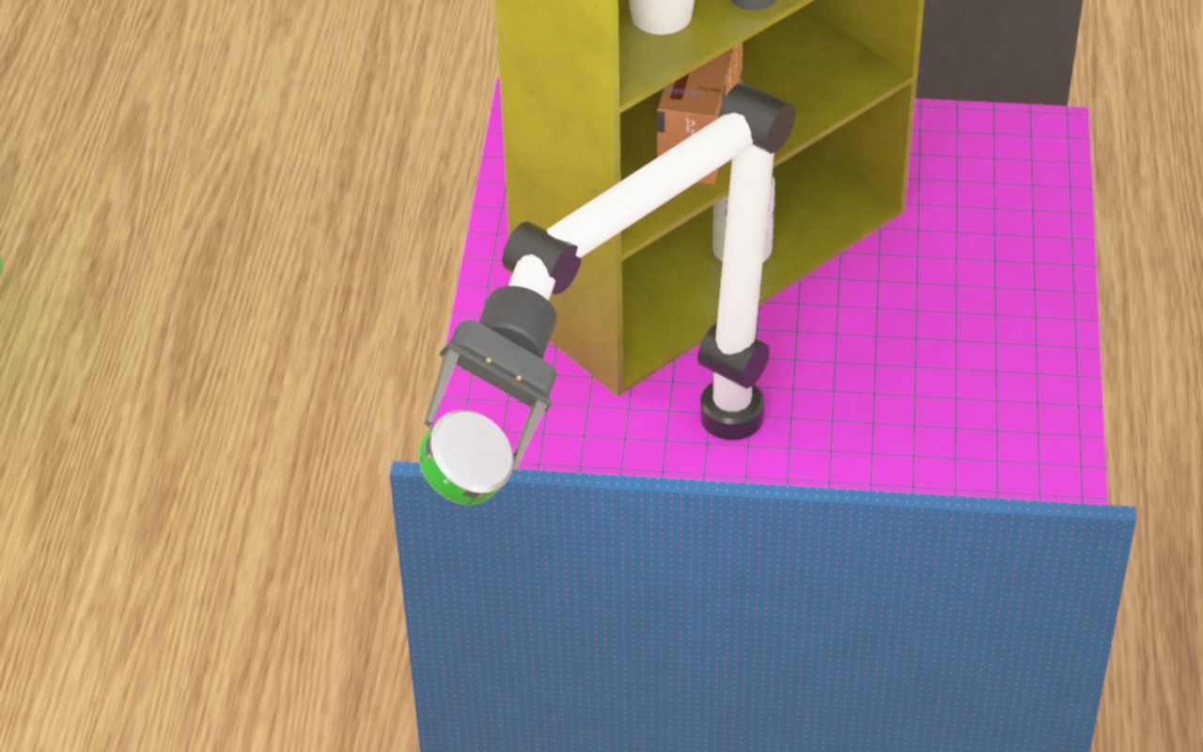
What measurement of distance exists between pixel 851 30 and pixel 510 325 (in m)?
0.76

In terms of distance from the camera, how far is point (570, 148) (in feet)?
9.12

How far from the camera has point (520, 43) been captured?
2753 millimetres

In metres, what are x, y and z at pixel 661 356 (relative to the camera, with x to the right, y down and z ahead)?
(0.068, -0.022, 3.010)

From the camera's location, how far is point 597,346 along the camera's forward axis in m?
2.96

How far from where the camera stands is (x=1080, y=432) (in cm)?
293.0

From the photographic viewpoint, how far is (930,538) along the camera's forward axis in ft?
8.98

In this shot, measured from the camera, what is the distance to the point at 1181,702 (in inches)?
147.40

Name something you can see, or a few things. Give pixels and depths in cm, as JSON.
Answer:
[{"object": "can", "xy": [466, 457], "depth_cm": 243.0}]

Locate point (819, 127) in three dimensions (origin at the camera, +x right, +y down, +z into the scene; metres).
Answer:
(0.244, -0.279, 2.966)

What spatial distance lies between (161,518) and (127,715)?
0.37 metres

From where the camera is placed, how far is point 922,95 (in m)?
3.72

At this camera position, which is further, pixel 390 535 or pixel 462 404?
pixel 390 535

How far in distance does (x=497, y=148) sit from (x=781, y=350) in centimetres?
48.8

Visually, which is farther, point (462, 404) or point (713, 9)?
point (462, 404)

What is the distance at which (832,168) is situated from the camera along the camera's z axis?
10.587 ft

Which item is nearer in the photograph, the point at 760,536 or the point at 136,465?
the point at 760,536

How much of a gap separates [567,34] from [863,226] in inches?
24.39
